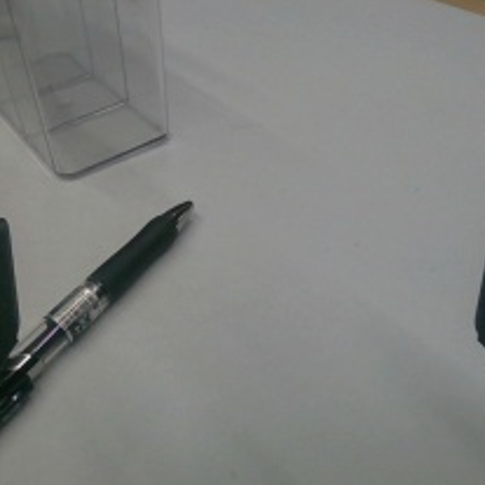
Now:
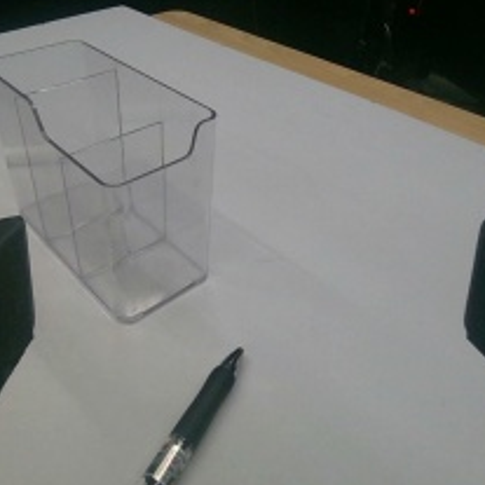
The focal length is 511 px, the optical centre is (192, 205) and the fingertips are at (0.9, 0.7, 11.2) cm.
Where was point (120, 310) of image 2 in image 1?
[61, 167]
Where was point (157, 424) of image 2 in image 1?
[76, 275]
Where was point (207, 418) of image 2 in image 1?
[136, 268]
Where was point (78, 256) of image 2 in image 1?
[24, 117]
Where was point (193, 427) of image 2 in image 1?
[115, 275]
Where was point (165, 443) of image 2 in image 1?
[76, 287]
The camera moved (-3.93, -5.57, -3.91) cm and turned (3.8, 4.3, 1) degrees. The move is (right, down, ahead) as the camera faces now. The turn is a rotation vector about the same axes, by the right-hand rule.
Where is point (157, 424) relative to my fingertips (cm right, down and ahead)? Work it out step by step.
Match in image 1: (76, 275)
Lens distortion: small
Corrected for the turn = (76, 275) rotated by (-3.8, -4.3, -1) degrees = (35, 314)
Disparity in x = 35 − 157 = -122 px
Pixels from centre = 35 − 192 = -157 px
Depth = (focal length × move right − pixels from centre × move ahead) / disparity = (511 × (-3.93) − (-157) × (-3.91)) / (-122) = (-2008.23 − 613.87) / (-122) = -2622.1 / (-122) = 21.5 cm
Right of the camera = (x − centre x) × depth / focal length = (157 − 192) × 21.5 / 511 = -1.5 cm
Down from the camera = (y − centre y) × depth / focal length = (424 − 205) × 21.5 / 511 = 9.2 cm
Offset = (right, down, depth) − fingertips = (-1.5, 9.2, 21.5) − (0.9, 0.7, 11.2) = (-2.4, 8.5, 10.3) cm
Would closing now pinch that exact spot? no
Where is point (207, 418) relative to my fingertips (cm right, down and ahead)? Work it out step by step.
Match in image 1: (136, 268)
Lens distortion: small
Corrected for the turn = (136, 268) rotated by (-3.8, -4.3, -1) degrees = (97, 305)
Disparity in y = 305 − 418 = -113 px
Pixels from centre = 305 − 205 = 100 px
Depth = (focal length × move down − pixels from centre × move ahead) / disparity = (511 × (-5.57) − 100 × (-3.91)) / (-113) = (-2846.27 − (-391)) / (-113) = -2455.27 / (-113) = 21.7 cm
Right of the camera = (x − centre x) × depth / focal length = (207 − 192) × 21.7 / 511 = 0.6 cm
Down from the camera = (y − centre y) × depth / focal length = (418 − 205) × 21.7 / 511 = 9.0 cm
Offset = (right, down, depth) − fingertips = (0.6, 9.0, 21.7) − (0.9, 0.7, 11.2) = (-0.3, 8.3, 10.5) cm
Would closing now pinch that exact spot? no
